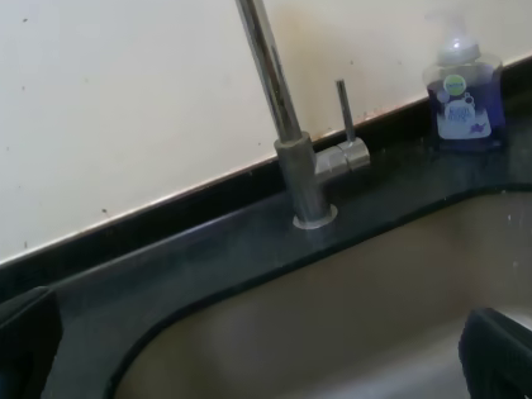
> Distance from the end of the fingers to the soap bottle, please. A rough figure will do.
My estimate: 0.44 m.
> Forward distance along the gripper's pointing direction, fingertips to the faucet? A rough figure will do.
0.30 m.
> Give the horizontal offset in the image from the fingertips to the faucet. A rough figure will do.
It's 0.04 m right.
